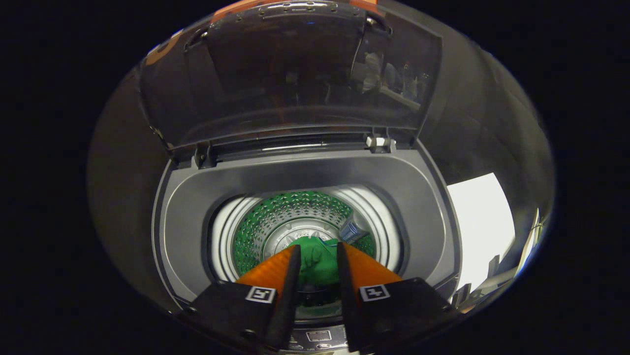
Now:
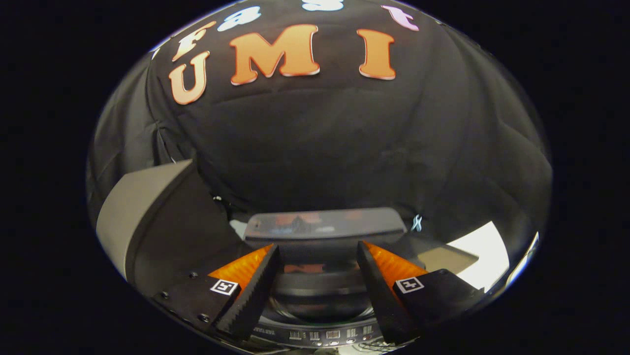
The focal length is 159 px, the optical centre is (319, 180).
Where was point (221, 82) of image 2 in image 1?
out of view
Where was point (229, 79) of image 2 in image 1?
out of view
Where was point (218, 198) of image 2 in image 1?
hidden
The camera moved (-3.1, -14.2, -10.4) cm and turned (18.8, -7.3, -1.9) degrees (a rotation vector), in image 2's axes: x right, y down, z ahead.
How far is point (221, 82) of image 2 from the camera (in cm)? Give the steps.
Same point in image 1: out of view, so can't triangulate
Depth by eye ≈ 47.0 cm
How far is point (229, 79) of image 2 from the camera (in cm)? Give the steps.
Same point in image 1: out of view, so can't triangulate
Depth by eye ≈ 47.0 cm
